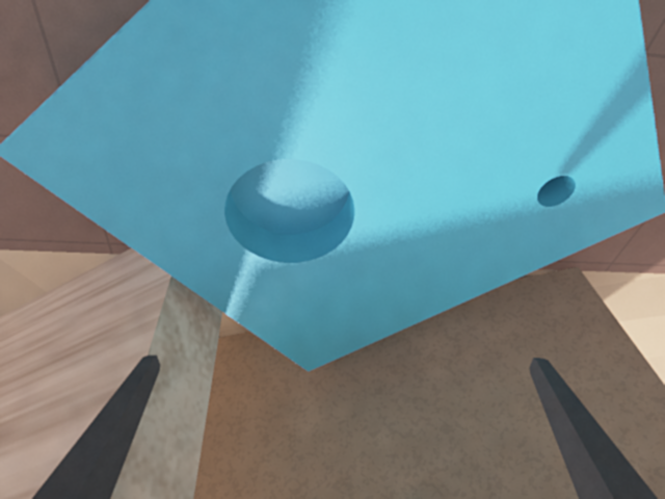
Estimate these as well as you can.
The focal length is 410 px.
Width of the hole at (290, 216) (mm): 40 mm
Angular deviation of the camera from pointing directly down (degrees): 42°
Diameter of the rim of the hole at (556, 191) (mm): 12 mm
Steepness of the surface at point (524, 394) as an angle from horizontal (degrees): 90°
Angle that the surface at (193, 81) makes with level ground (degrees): 0°
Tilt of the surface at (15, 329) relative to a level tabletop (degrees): 90°
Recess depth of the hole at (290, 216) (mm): 15 mm
